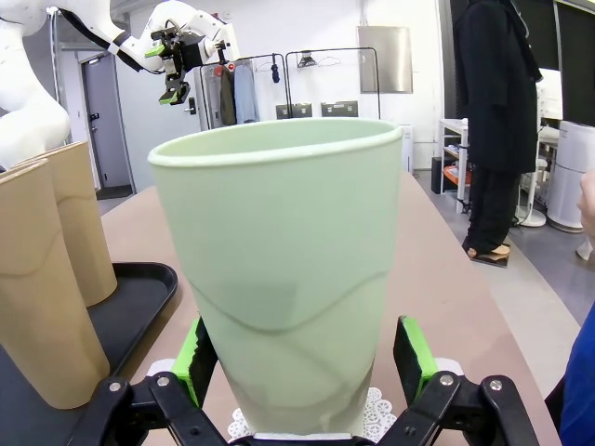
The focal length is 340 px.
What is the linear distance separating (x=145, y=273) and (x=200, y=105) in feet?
12.499

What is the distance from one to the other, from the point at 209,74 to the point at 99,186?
2403 mm

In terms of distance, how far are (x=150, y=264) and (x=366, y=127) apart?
30.1 cm

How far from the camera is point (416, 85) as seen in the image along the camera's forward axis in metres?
3.421

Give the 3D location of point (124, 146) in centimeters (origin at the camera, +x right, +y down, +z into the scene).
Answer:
(-238.8, -114.1, 399.9)

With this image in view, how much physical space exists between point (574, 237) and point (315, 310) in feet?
9.263

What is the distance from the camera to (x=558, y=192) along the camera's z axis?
209.6cm

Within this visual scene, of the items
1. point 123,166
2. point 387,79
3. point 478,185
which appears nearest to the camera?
point 478,185

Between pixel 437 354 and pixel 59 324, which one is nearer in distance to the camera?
pixel 59 324

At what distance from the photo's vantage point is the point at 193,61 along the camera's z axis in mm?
558

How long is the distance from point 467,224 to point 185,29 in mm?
2368

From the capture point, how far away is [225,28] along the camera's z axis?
55.9cm

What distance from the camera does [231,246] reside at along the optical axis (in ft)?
0.241

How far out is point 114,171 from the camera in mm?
4328

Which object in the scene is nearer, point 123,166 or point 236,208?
point 236,208

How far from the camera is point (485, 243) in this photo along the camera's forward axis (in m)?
1.872

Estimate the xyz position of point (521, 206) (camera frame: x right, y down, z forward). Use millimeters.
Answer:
(1797, -203, 2367)

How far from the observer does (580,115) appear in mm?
3101

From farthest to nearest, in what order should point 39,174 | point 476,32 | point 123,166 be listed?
point 123,166 → point 476,32 → point 39,174

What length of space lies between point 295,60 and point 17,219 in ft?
12.376

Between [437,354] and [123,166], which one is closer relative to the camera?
[437,354]

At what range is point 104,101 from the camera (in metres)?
3.978

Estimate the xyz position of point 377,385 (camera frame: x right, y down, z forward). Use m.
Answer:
(0.047, 0.096, 0.193)
